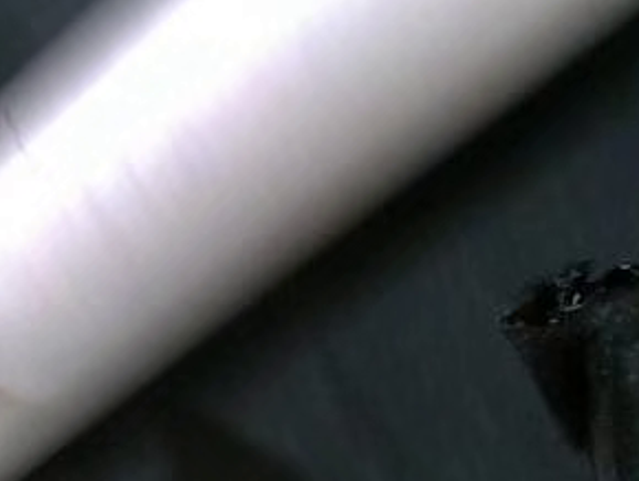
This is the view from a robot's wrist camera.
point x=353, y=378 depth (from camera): 12.8 cm.
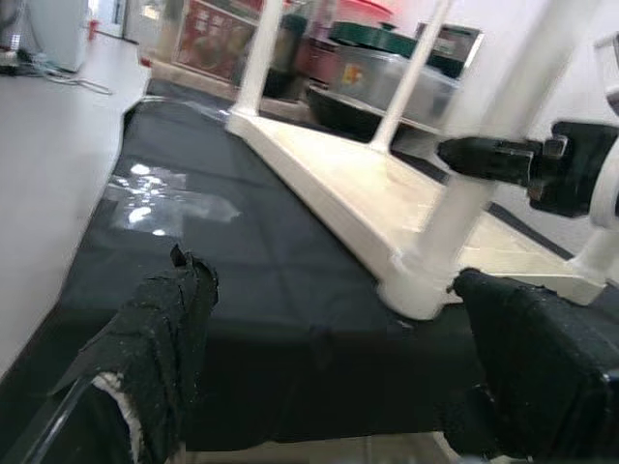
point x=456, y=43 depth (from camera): 112.9 cm.
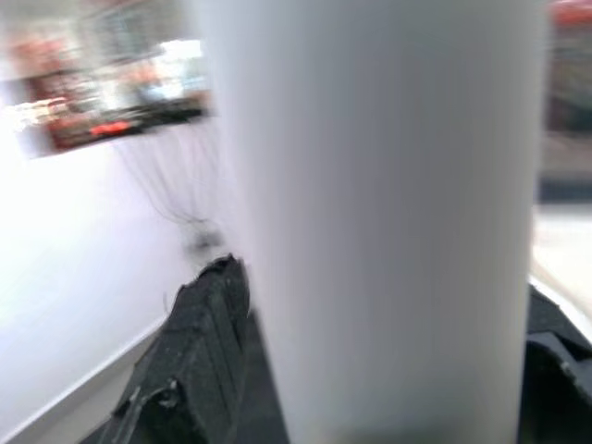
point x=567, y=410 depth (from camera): 5.6 cm.
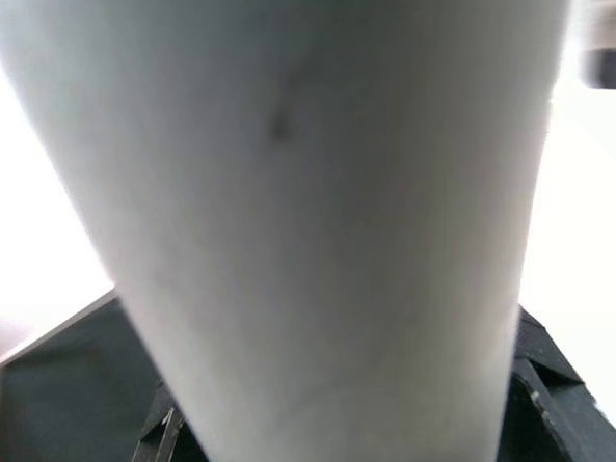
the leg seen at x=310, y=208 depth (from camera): 4.7 cm.
